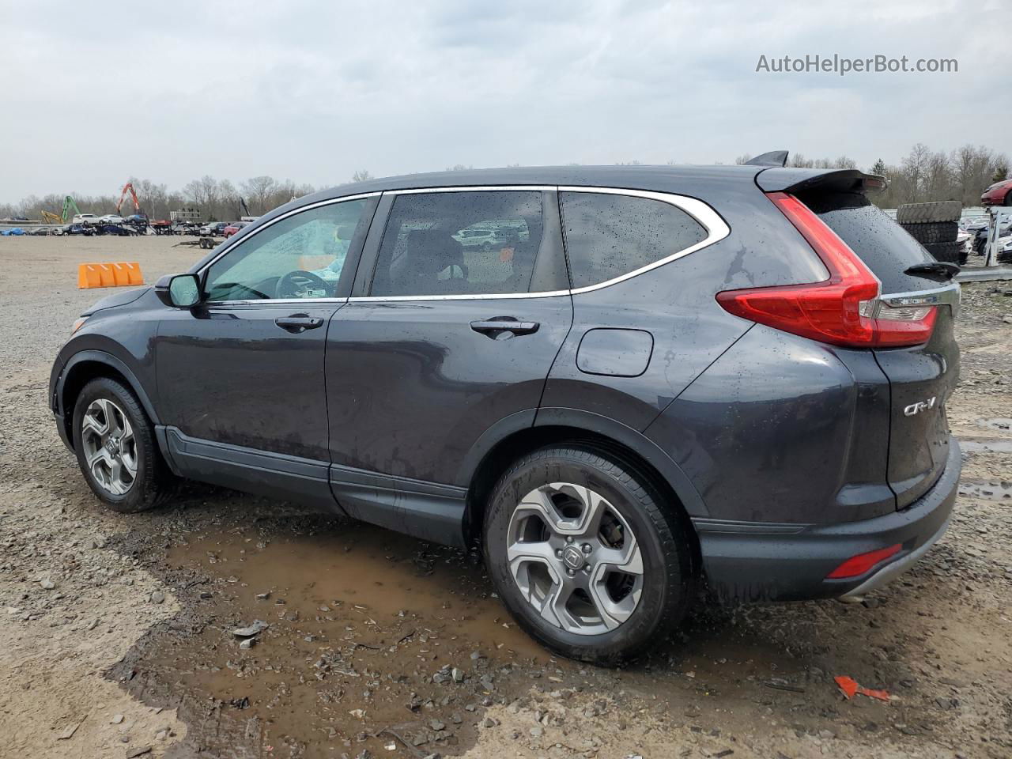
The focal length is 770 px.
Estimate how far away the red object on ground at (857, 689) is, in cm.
270.9
